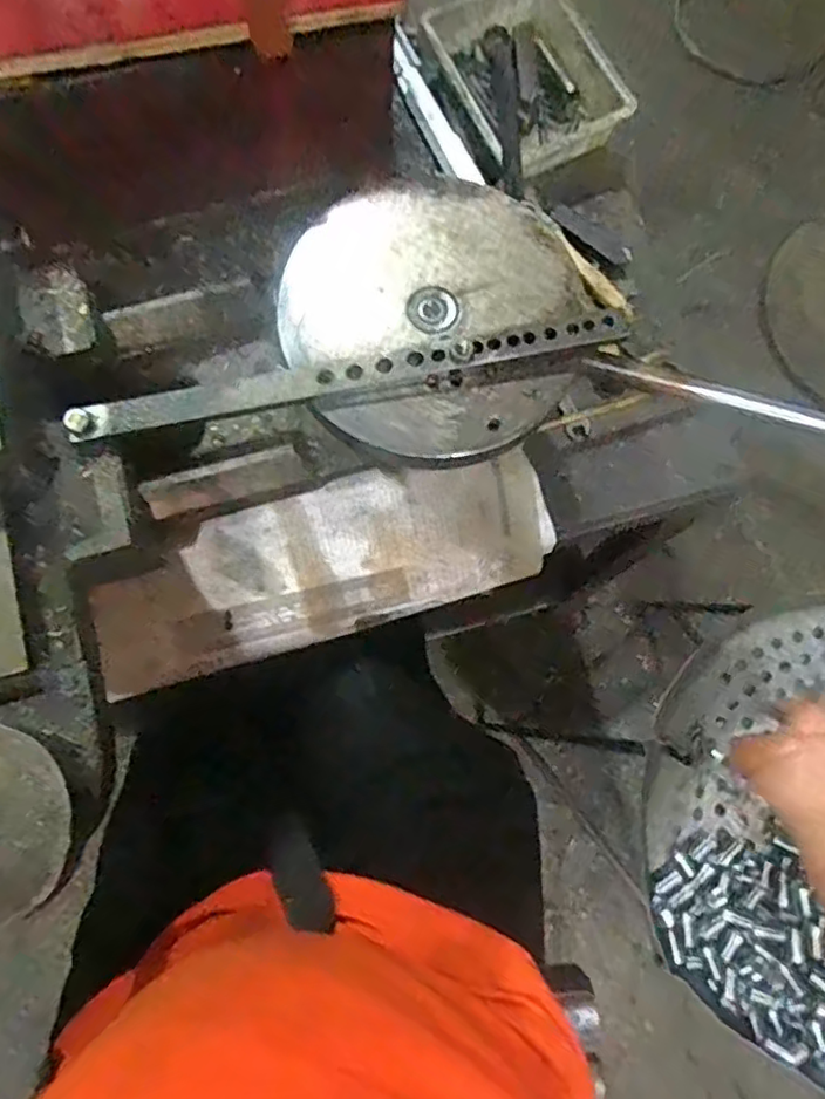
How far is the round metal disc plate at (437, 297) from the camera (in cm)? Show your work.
Opposite edges: (276, 311), (599, 311)
Actual span ≈ 20.1 cm
Apparent span = 599 − 276 = 323 px
Focal length ≈ 720 px
Distance = focal length × actual span / apparent span = 720 × 20.1 / 323 = 44.8 cm
